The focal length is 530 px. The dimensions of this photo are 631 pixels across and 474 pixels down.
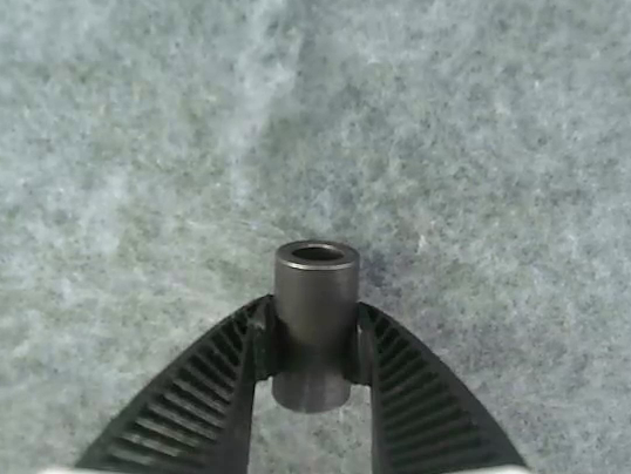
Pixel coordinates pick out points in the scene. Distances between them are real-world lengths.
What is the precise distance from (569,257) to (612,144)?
2.9 cm

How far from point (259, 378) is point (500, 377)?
0.214 ft

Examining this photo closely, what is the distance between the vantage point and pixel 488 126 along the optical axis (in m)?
0.12

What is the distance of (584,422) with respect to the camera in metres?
0.14

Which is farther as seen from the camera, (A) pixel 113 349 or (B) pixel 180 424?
(A) pixel 113 349

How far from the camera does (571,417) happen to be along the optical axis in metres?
0.14

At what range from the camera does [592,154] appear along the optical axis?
0.12 m

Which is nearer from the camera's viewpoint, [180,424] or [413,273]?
[180,424]

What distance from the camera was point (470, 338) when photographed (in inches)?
5.33

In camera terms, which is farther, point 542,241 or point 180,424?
point 542,241

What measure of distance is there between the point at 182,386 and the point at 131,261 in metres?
0.05

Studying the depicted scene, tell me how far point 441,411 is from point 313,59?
0.08 metres

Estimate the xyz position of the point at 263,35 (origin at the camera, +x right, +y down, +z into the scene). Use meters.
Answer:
(-0.012, -0.047, 0.124)

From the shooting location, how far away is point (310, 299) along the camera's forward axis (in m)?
0.11

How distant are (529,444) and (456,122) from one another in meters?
0.09

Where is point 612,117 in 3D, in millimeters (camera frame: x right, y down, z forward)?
(71, -28, 122)

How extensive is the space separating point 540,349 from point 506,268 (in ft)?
0.08

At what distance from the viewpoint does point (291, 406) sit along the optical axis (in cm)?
12.1

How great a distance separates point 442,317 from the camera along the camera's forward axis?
0.441 feet

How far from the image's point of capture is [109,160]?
131 millimetres

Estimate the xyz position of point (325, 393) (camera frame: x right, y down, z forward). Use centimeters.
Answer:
(0.2, 3.5, 11.9)
